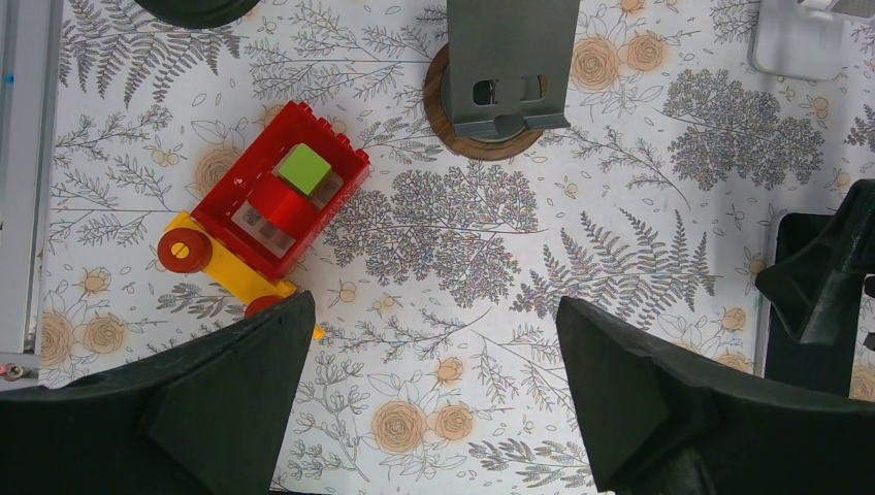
Seen through the back of a slide of this image, which side holds the red-and-yellow toy truck, right or left?
1) left
2) right
2) right
Suppose a robot must pull the red-and-yellow toy truck, not push it, so it ends up further off-centre in the image. Which side of the red-and-yellow toy truck should the gripper hold, right or left?
1) left
2) right
1) left
